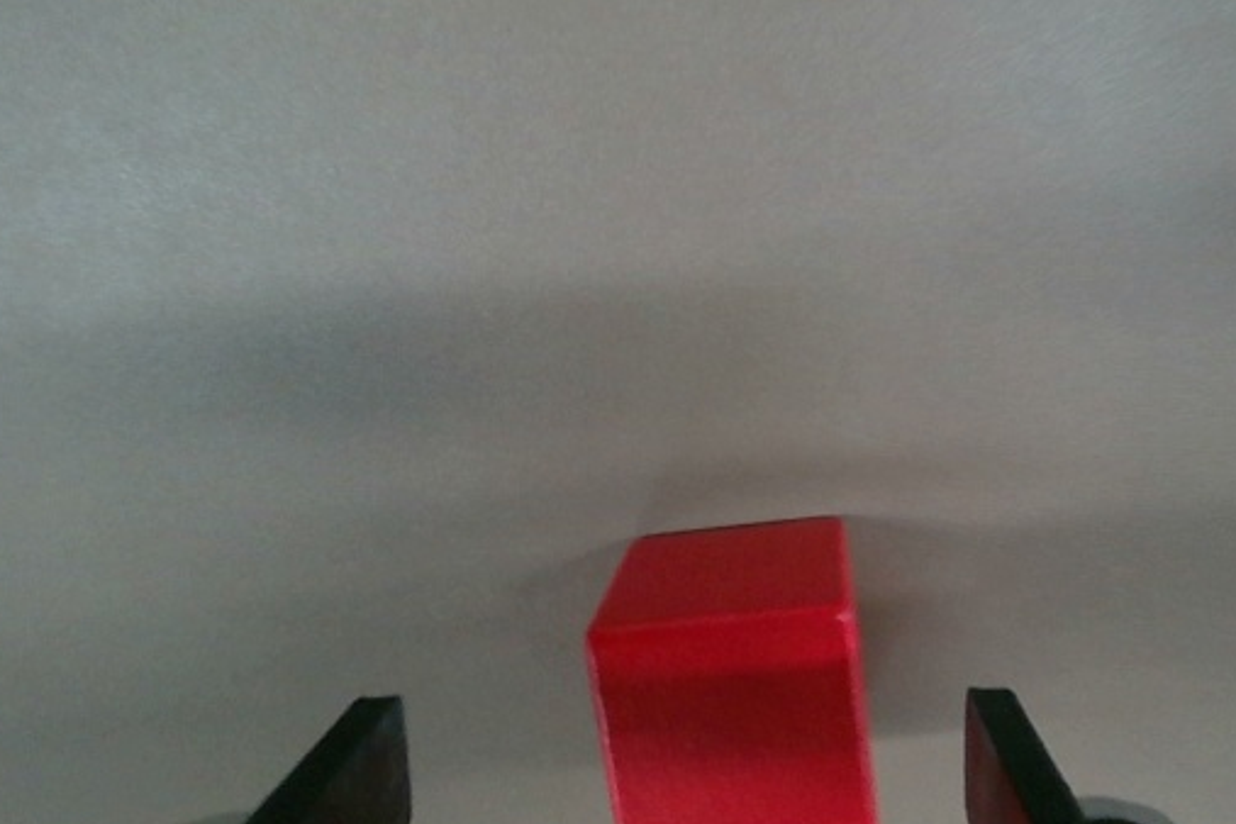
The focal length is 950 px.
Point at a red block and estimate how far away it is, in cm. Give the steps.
Location: (725, 654)
Edge pixels: (595, 705), (862, 678)
Apparent size = √((862 − 595)² + (705 − 678)²) = 268 px
Real size ≈ 4.8 cm
Distance = focal length × real size ÷ apparent size = 950 × 4.8 ÷ 268 = 17.0 cm
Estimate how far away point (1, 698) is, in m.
0.224
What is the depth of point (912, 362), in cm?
20.3
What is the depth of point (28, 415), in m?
0.212
